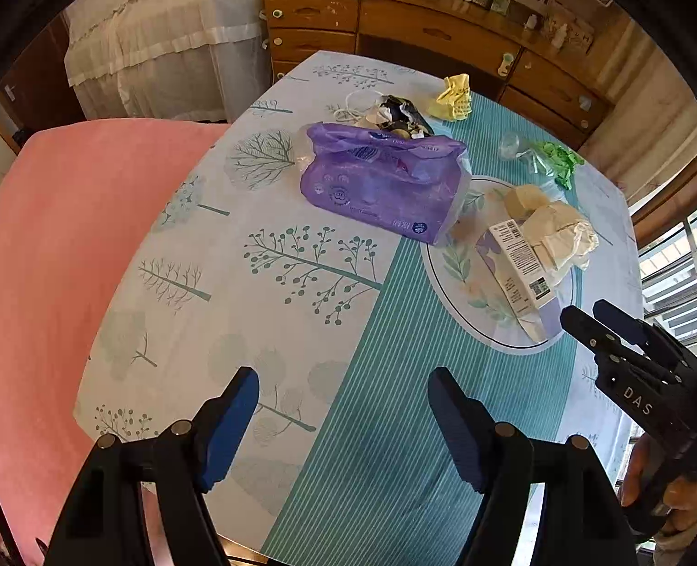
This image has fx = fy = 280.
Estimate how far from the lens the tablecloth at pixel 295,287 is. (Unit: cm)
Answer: It's about 23.0 cm away.
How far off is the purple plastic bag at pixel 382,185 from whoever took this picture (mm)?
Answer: Depth: 224 mm.
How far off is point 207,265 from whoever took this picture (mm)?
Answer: About 232 mm from the camera.
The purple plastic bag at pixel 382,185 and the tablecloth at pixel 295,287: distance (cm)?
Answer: Somewhere around 11.1 cm.
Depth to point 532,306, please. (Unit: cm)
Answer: The camera is 20.1 cm from point 532,306.
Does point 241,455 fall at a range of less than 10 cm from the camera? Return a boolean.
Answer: false
